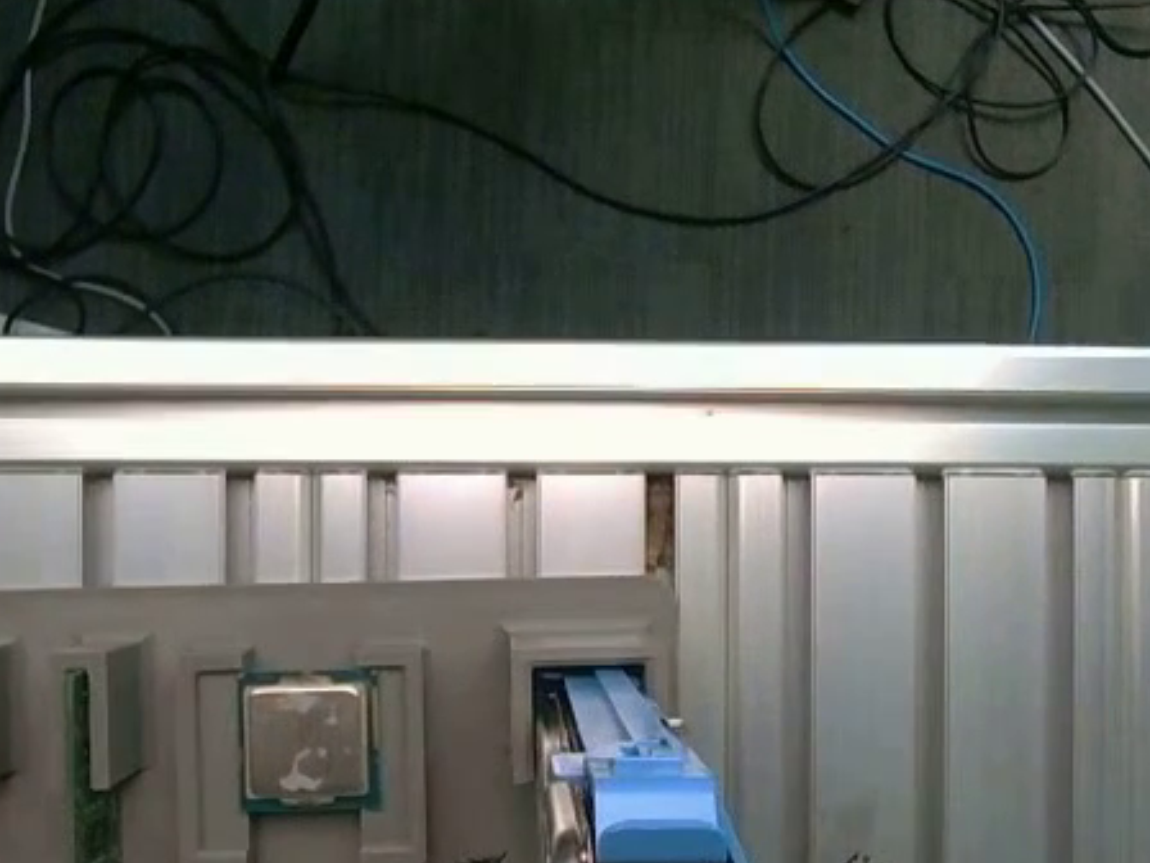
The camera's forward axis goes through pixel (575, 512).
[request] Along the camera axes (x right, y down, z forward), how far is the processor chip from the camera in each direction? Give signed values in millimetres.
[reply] (-69, 63, 264)
